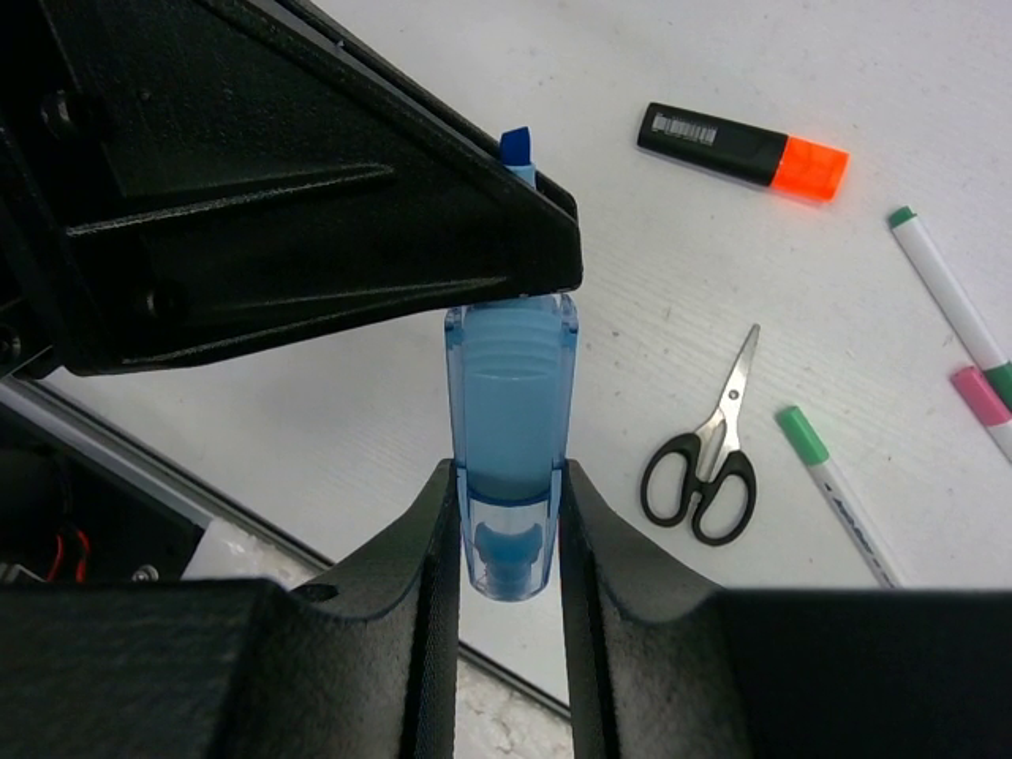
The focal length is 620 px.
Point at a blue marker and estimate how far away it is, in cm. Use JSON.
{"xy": [511, 348], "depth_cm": 12.1}
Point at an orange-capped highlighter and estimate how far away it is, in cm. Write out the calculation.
Location: (781, 162)
Edges: (642, 121), (841, 179)
Apparent size = √((841 − 642)² + (179 − 121)²) = 207 px
True size ≈ 10.4 cm
Distance from the camera = focal length × true size ÷ apparent size = 620 × 10.4 ÷ 207 = 31.1 cm
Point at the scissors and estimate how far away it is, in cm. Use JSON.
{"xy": [707, 467], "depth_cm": 32.7}
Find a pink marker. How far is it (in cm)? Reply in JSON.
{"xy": [982, 399], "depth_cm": 30.9}
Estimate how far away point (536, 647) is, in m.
0.335
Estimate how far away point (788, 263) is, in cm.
32.7
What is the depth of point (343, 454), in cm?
34.8
